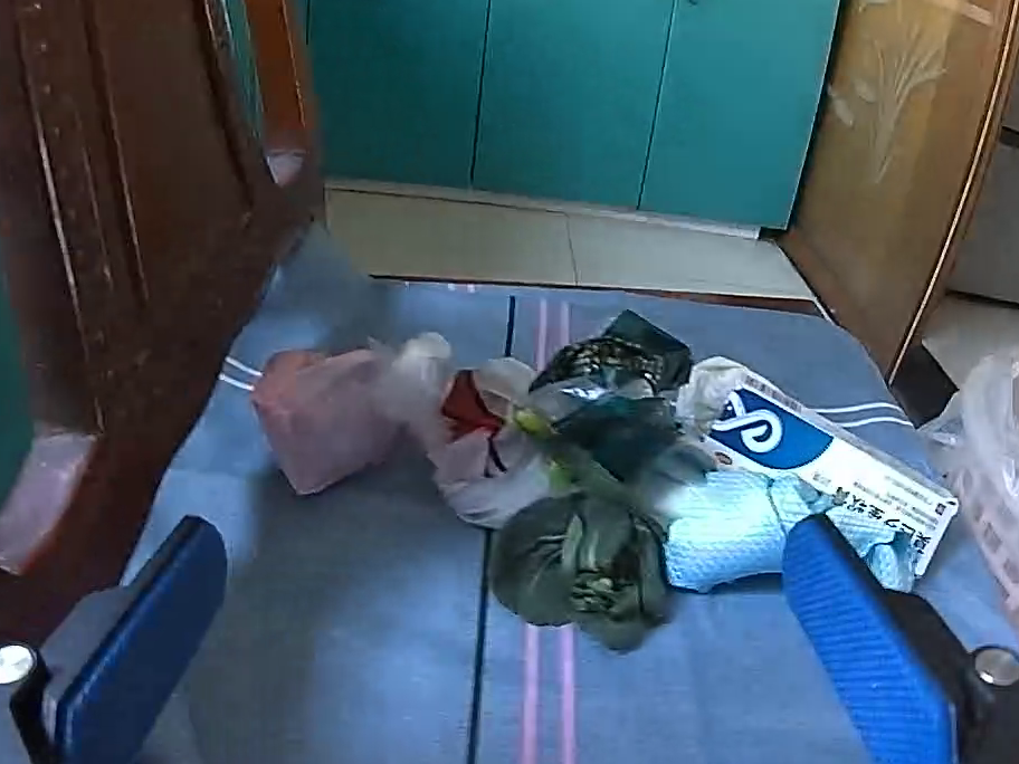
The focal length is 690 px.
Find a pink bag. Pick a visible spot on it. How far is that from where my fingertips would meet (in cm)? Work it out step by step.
Where the fingertips would meet: pixel (498, 510), depth ≈ 13.1 cm
Pink bag: pixel (326, 430), depth ≈ 29.2 cm
Forward = object depth − fingertip depth = 29.2 − 13.1 = 16.1 cm
Right of the fingertips ≈ -7.5 cm
Down from the fingertips ≈ 0.9 cm
Total distance = √(forward² + right² + down²) = √(16.1² + (-7.5)² + 0.9²) = 17.8 cm
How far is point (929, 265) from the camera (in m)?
1.098
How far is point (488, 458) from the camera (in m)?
0.289
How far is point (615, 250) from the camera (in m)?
1.590
